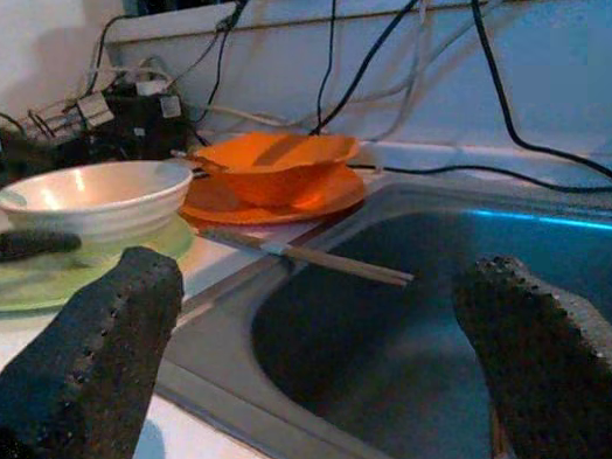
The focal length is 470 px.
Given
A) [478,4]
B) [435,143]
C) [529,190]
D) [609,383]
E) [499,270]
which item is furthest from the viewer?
[435,143]

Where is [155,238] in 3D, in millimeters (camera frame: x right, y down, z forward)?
(-134, 8, 414)

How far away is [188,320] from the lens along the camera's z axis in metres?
0.314

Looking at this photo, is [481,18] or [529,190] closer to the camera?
[481,18]

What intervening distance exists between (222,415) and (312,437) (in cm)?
4.7

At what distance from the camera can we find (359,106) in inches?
24.64

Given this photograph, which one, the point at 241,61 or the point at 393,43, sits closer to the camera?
the point at 393,43

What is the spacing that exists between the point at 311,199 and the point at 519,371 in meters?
0.443

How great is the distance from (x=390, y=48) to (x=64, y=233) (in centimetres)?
42.4

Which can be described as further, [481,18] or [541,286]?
[481,18]

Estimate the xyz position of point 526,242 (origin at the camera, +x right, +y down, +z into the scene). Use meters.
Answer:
(0.220, 0.013, 0.477)

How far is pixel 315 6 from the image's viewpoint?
60.5cm

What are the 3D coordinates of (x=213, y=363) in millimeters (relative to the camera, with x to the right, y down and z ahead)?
(-54, 78, 271)

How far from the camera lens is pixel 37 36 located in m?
0.806

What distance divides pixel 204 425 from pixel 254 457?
33mm

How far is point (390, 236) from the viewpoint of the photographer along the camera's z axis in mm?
491

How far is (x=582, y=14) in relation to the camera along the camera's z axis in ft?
1.493

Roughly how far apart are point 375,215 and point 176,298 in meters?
0.414

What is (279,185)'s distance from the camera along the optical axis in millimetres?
485

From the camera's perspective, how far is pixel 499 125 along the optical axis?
545mm

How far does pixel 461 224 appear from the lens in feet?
1.644

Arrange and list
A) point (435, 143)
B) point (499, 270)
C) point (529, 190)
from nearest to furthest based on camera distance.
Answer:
point (499, 270), point (529, 190), point (435, 143)

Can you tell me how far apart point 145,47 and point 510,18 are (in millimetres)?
644
